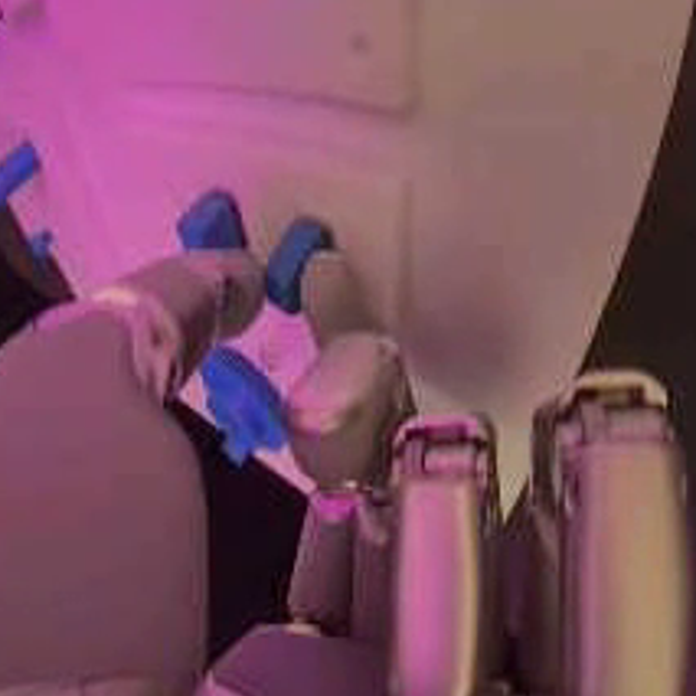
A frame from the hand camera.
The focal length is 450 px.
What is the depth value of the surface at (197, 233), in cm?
~12.5 cm

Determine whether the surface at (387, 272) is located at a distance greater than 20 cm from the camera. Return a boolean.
false

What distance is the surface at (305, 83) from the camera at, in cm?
~9.7 cm

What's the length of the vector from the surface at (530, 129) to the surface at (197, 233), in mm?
~92 mm

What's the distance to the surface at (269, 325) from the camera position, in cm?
~17.1 cm

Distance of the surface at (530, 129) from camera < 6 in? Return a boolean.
true

